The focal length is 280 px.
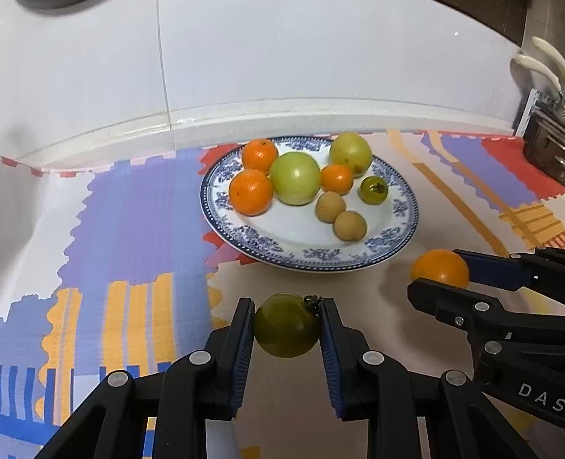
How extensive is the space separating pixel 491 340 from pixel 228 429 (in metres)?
0.14

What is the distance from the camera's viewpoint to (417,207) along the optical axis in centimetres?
27.7

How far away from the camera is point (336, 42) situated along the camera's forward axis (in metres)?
0.29

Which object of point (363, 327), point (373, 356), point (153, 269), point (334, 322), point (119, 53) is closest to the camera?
point (373, 356)

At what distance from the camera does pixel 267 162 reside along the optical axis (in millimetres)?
286

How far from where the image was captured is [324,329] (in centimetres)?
10.1

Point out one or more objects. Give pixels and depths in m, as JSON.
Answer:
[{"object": "blue-and-white plate", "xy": [397, 241], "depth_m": 0.222}, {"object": "small green tomato", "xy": [373, 190], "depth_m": 0.258}, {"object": "colourful mat", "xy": [132, 223], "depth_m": 0.246}]

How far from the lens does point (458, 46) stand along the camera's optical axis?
0.32 metres

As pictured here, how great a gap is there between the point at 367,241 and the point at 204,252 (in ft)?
0.45

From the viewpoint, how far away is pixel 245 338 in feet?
0.30

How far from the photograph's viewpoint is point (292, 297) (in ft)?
0.37

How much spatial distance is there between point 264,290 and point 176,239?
94 millimetres

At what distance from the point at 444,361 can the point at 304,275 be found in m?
0.12

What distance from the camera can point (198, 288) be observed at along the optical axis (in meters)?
0.20

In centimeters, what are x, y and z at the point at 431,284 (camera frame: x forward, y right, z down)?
(12.6, 7.6, 2.8)

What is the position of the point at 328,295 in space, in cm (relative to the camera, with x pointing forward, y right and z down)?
(19.7, 3.4, 4.8)

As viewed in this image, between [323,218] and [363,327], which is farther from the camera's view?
[323,218]

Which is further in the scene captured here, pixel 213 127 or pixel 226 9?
pixel 213 127
